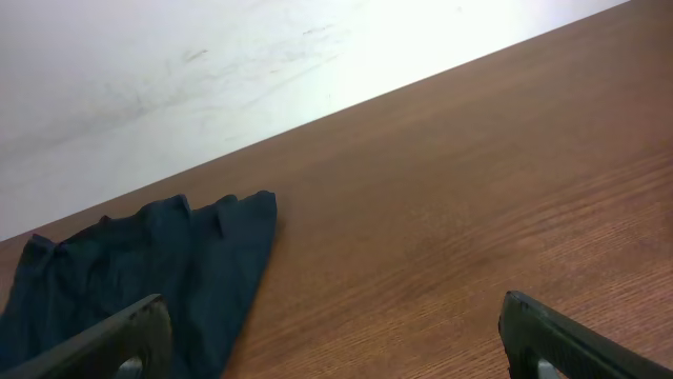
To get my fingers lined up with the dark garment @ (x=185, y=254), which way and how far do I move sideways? 15cm to the left
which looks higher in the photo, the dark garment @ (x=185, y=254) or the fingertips the dark garment @ (x=185, y=254)
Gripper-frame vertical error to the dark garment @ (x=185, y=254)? 13cm down
